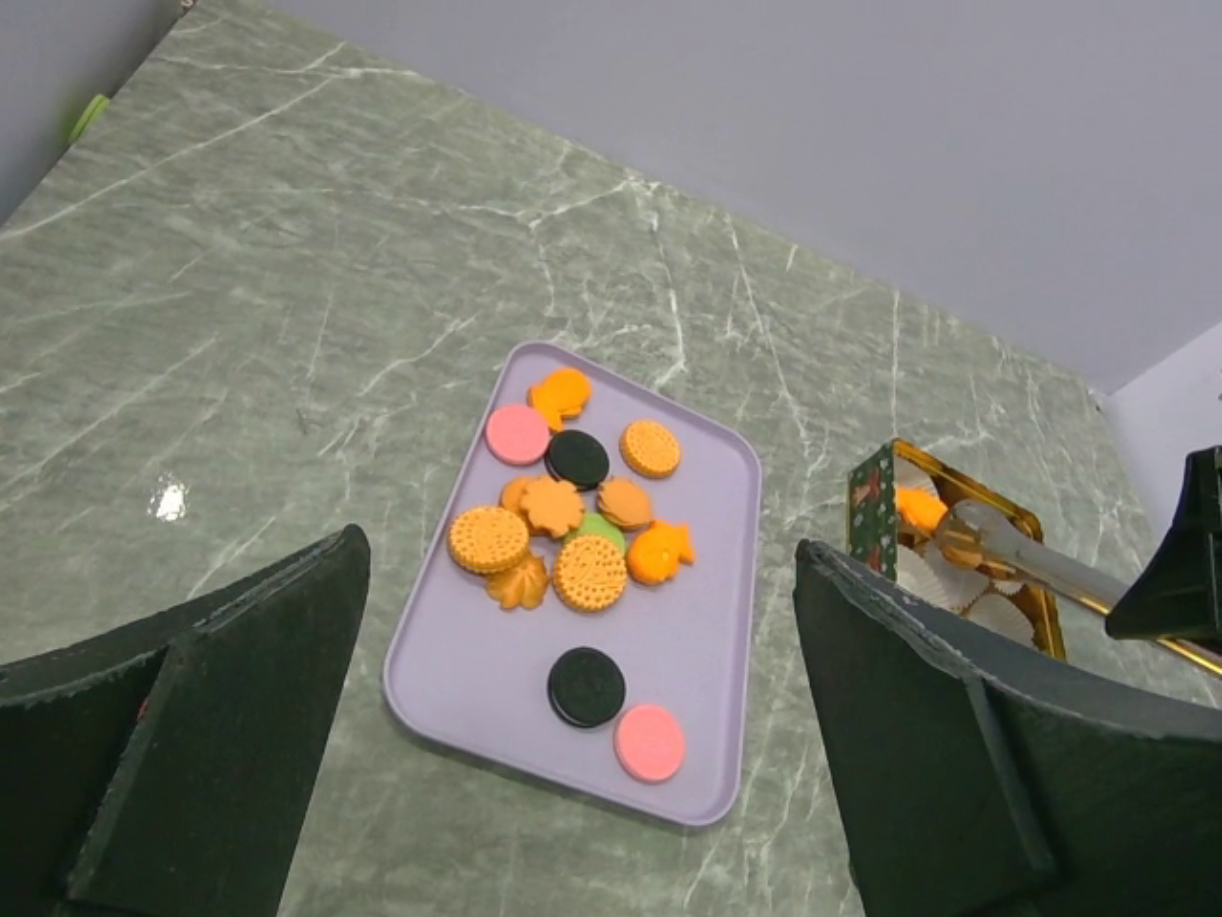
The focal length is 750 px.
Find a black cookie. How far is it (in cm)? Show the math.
Position in the image: (587, 679)
Endpoints: (587, 648), (587, 728)
Span in the image = 728 - 648 = 80 px
Real span ≈ 4.6 cm
Distance from the camera = focal length × real span / span in the image = 750 × 4.6 / 80 = 43.1 cm
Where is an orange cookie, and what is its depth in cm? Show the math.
Position in the image: (592, 574)
Endpoints: (563, 600), (616, 547)
Span in the image = √((616 - 563)² + (600 - 547)²) = 75 px
Real span ≈ 4.9 cm
Distance from the camera = focal length × real span / span in the image = 750 × 4.9 / 75 = 49.0 cm
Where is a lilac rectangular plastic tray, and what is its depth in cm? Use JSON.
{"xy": [468, 663], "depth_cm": 42.3}
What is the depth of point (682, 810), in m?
0.43
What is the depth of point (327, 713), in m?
0.13
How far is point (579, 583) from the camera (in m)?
0.47
